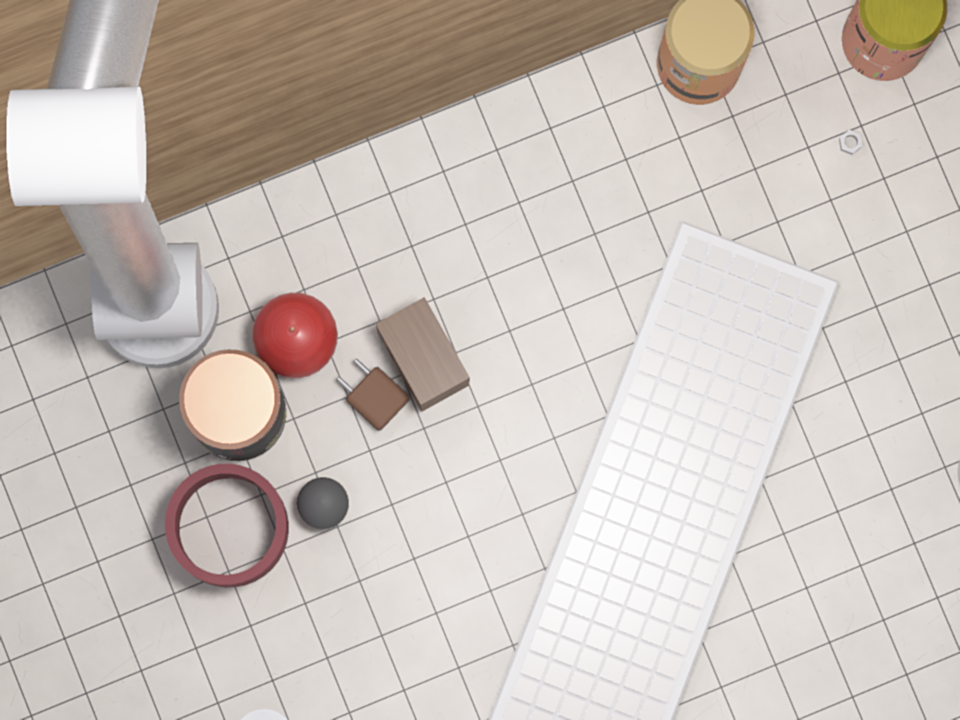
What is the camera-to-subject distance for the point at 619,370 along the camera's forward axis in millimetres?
2618

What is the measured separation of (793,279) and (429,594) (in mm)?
368

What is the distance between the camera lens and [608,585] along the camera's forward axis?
2.581 meters

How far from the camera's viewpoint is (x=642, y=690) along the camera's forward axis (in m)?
2.572

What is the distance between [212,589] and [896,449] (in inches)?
21.01

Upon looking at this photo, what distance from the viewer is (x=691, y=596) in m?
2.581

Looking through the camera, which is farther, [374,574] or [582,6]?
[582,6]

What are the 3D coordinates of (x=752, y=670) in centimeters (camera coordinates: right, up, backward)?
(20.7, -23.6, -259.2)

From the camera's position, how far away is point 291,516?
2603 mm

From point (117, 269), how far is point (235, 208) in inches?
13.54

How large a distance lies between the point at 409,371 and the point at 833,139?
0.381 m

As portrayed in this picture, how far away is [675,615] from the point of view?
2.582 meters

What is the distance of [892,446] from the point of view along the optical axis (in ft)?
8.572

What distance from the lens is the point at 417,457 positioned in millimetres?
2609

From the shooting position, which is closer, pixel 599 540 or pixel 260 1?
pixel 599 540

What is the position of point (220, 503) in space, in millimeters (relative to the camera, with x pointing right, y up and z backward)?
(-198, -110, -2603)
